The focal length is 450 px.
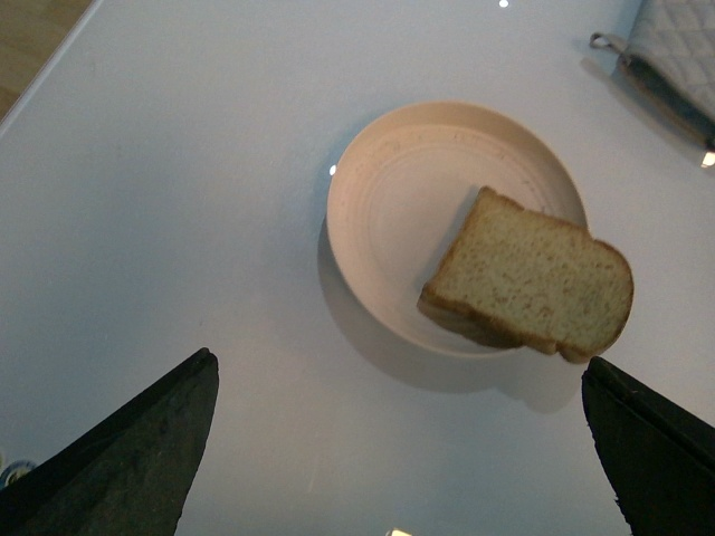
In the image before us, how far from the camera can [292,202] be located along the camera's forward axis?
0.36 m

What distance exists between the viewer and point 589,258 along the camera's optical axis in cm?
32.3

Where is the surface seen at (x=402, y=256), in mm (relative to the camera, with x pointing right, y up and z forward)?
(36, 14, 353)

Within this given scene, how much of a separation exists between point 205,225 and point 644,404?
1.066 ft

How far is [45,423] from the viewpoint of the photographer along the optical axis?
298mm

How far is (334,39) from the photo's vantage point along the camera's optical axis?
0.42 metres

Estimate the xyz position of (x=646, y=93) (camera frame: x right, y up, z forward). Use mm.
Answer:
(287, 180, 439)

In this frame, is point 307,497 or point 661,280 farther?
point 661,280

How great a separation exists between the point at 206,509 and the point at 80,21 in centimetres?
42.1

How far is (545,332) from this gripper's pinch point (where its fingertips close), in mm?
236

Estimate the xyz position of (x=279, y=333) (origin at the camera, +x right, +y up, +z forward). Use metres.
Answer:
(-0.057, -0.044, 0.329)

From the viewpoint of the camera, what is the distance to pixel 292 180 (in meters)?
0.37

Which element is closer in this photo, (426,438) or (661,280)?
(426,438)

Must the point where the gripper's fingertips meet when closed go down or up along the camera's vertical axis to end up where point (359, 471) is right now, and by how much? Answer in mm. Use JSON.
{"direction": "down", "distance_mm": 116}

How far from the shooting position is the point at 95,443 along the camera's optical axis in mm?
69

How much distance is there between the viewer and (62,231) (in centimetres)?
33.7

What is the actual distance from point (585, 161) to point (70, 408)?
1.526ft

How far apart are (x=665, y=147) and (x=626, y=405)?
44.7cm

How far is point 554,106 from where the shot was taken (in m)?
0.43

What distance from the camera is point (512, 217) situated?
343mm

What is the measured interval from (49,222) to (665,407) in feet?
1.29

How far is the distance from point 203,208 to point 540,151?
280 mm

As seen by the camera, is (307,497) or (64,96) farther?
(64,96)

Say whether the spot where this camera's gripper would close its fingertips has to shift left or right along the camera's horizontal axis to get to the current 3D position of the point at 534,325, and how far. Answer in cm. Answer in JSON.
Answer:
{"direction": "right", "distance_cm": 11.3}

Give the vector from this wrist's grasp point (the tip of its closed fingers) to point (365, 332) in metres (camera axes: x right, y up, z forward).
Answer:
(-0.002, -0.022, 0.233)
